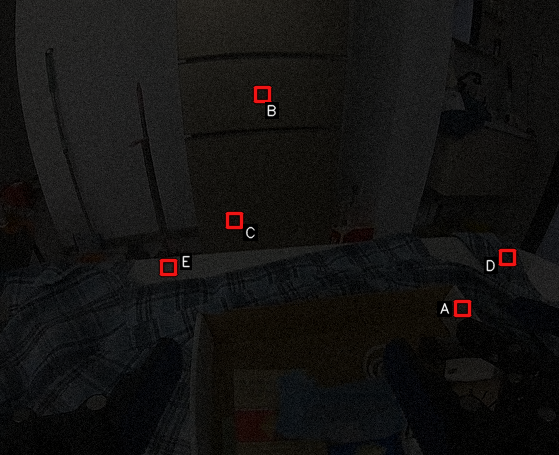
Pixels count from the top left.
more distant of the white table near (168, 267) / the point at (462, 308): the white table near (168, 267)
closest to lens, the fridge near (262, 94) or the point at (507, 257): the point at (507, 257)
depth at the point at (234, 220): 43 inches
